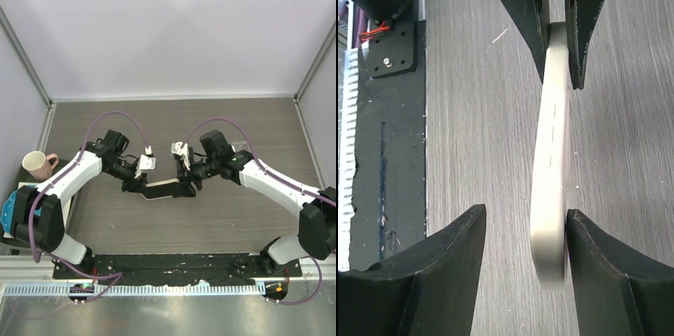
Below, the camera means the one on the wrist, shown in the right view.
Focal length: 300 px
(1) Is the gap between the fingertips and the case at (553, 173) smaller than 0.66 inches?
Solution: Nope.
